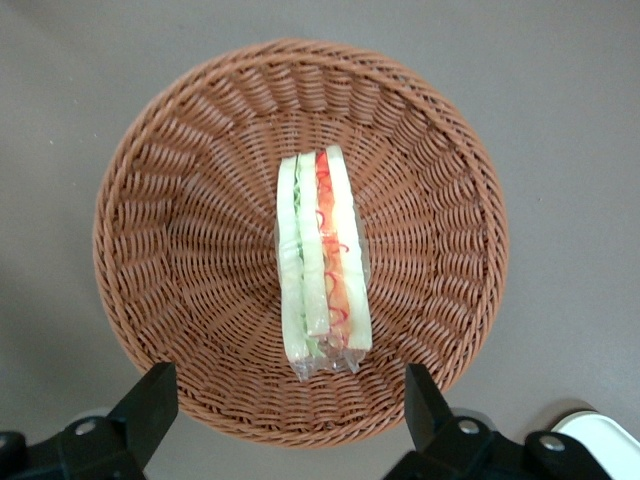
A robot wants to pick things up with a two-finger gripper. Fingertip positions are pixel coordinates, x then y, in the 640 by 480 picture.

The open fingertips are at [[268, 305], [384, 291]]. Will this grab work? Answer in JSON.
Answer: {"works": true}

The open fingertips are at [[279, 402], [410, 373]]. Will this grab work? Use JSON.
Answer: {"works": false, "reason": "misses"}

